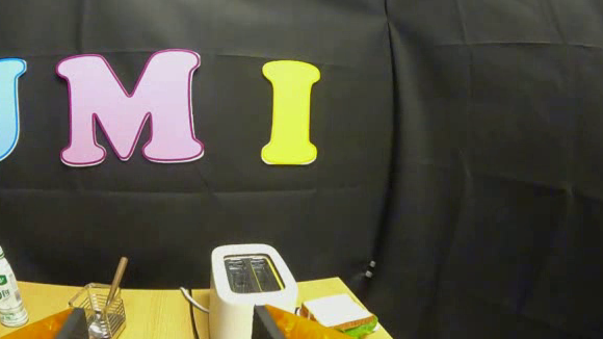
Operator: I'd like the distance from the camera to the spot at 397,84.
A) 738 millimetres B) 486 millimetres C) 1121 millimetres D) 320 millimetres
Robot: C
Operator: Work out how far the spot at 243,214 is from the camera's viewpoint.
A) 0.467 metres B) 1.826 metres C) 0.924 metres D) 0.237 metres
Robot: C
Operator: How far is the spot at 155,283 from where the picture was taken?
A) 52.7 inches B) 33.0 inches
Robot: B
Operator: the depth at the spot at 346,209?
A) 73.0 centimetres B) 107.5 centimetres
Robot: B
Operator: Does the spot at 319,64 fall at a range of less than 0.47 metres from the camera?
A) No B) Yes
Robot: A
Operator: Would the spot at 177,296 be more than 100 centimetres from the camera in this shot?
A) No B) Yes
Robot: A
